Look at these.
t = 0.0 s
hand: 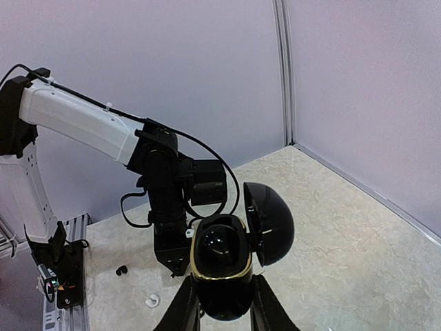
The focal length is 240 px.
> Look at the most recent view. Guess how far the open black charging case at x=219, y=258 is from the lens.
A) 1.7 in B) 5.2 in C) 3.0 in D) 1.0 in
C)
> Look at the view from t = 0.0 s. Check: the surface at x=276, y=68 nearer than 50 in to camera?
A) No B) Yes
B)
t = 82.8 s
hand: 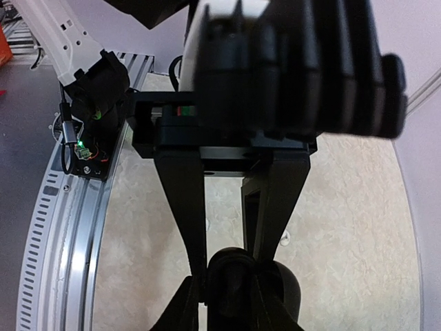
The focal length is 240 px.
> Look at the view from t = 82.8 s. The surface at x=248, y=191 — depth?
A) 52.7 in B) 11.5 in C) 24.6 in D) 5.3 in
D)
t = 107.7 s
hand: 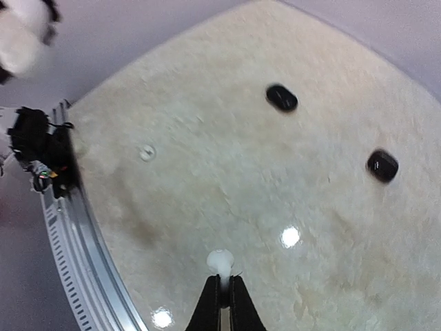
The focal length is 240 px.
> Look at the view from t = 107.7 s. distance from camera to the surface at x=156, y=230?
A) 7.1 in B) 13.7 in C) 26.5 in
B)
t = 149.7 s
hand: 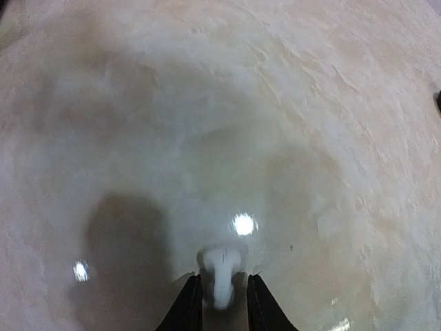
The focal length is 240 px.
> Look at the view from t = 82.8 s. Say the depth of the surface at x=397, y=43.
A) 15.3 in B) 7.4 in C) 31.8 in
A)
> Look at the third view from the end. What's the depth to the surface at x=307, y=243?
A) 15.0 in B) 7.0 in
A)
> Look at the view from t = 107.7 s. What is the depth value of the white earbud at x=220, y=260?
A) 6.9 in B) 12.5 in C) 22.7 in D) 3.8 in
D)
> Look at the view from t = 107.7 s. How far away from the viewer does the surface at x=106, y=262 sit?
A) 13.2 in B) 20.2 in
A)
